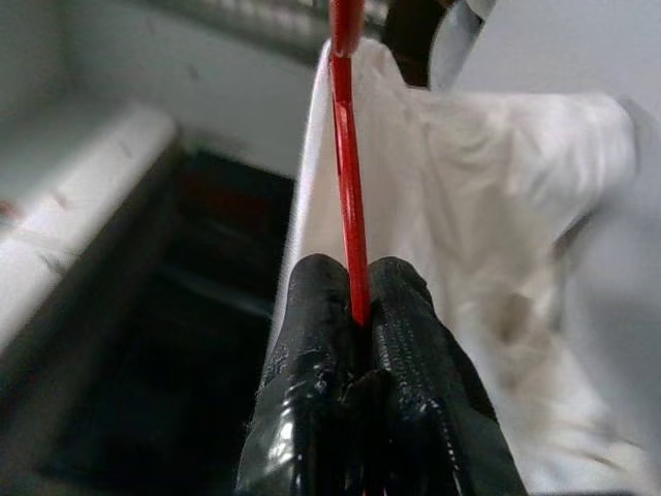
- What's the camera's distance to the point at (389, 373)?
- 2.5 inches.
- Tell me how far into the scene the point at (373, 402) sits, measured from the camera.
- 2.5 inches from the camera.
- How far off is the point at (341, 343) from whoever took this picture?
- I'd say 2.6 inches.
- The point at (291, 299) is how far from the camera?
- I'd say 3.0 inches.
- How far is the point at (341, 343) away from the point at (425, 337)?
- 0.5 inches or so.
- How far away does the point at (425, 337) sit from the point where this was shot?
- It's 2.6 inches away.
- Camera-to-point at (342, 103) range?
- Its depth is about 3.1 inches.
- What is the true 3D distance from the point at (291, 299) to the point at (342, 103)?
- Close to 1.5 inches.
